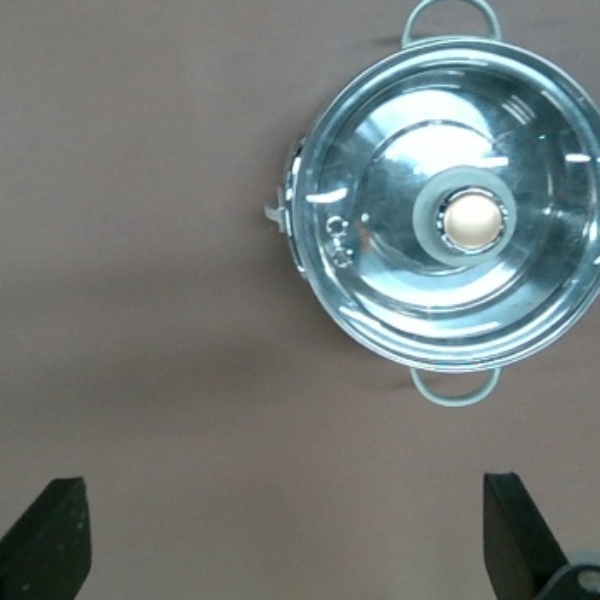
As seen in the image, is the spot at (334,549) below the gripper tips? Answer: yes
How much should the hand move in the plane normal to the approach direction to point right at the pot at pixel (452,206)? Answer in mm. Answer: right: 92; up: 52
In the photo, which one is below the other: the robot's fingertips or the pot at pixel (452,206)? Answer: the robot's fingertips
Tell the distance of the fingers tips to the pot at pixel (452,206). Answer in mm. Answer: 296
